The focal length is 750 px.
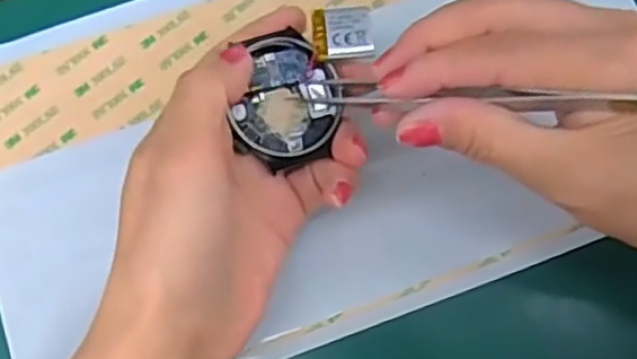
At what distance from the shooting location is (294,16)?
288mm

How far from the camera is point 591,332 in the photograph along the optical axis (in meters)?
0.312

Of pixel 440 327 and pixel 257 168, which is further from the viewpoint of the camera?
pixel 440 327

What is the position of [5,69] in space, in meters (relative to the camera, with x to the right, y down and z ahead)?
(-0.137, -0.048, 0.327)

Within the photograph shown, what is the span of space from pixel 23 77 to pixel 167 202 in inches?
5.53

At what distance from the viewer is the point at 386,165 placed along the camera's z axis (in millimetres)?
315

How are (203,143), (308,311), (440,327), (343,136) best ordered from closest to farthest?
1. (203,143)
2. (343,136)
3. (308,311)
4. (440,327)

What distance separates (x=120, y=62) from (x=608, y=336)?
23.7cm

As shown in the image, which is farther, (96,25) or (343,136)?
(96,25)

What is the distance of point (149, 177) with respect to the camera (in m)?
0.230

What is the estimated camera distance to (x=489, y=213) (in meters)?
0.308

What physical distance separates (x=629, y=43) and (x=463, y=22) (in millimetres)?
52

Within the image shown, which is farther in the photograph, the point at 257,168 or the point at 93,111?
the point at 93,111

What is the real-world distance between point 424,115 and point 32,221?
6.88 inches

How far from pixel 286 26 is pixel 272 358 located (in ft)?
0.420

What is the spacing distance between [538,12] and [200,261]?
13.0 cm

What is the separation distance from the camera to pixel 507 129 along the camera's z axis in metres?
0.229

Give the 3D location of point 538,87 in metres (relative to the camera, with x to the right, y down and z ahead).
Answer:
(0.066, -0.028, 0.225)

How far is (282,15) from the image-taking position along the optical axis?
0.288 meters

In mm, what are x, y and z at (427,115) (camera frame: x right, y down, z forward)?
(34, -20, 232)

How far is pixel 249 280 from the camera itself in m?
0.261

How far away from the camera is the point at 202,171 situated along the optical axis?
8.93 inches

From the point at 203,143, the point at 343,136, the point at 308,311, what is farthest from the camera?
the point at 308,311
